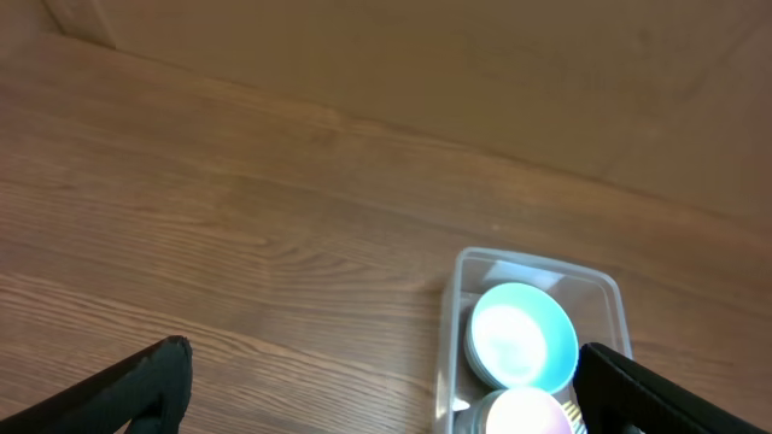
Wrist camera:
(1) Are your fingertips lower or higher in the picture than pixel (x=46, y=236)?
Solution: In the picture, the fingertips appear lower than pixel (x=46, y=236).
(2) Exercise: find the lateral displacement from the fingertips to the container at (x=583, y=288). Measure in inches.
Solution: 8.8 in right, roughly.
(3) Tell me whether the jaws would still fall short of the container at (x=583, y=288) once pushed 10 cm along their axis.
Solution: Yep.
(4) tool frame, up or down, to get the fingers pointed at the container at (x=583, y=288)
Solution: You'd move down.
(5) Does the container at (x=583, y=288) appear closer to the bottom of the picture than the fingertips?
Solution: Nope.
